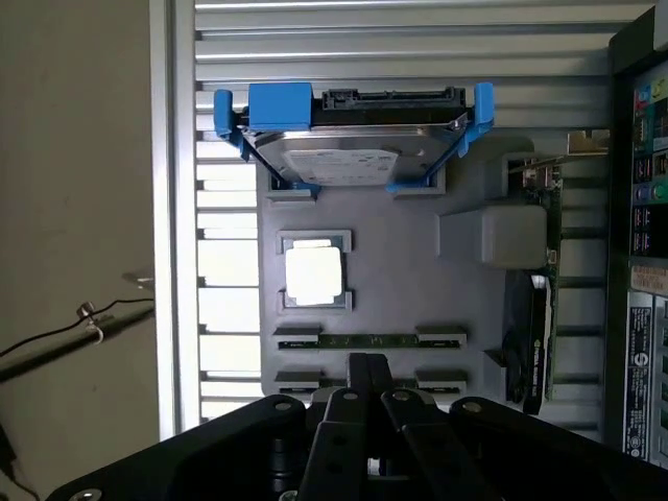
Prompt: Checking: how far is the grey tray seen at (397, 312) from my camera right now? No need to be exact.
Response: 33 centimeters

Prompt: Along the viewing direction, how far away is the point at (113, 219)? No need to be exact.
Response: 120 centimeters

Prompt: Can you tell how far the point at (37, 221) is from the camera? No need to be exact.
Response: 122 centimeters

